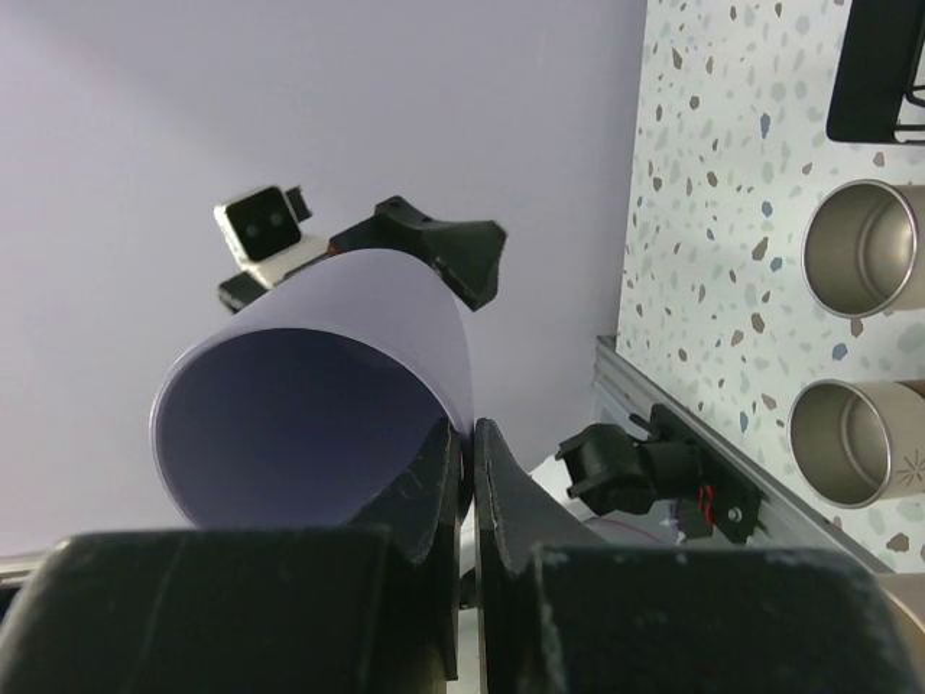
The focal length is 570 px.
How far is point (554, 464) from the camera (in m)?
0.61
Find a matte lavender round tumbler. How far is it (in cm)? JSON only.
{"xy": [291, 415], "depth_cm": 18.6}
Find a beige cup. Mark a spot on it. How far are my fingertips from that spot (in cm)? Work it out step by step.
Where the fingertips would meet: at (468, 424), depth ≈ 14.9 cm
Beige cup: at (862, 266), depth ≈ 34.8 cm
Forward = object depth − fingertip depth = 34.8 − 14.9 = 19.9 cm
Right of the fingertips ≈ 24.1 cm
Down from the fingertips ≈ -7.3 cm
Total distance = √(forward² + right² + down²) = √(19.9² + 24.1² + (-7.3)²) = 32.1 cm
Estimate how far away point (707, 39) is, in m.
0.57
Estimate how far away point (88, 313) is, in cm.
72.6
